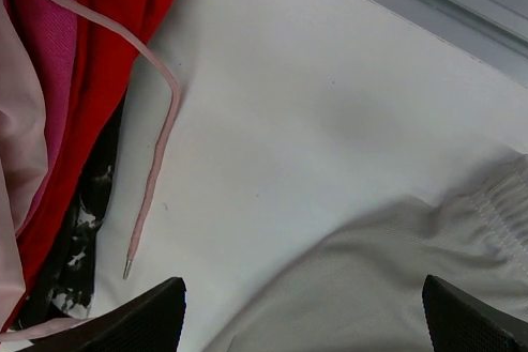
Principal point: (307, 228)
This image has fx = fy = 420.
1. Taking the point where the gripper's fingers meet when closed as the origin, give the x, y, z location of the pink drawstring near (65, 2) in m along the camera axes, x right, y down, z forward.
(-0.108, -0.124, 0.040)
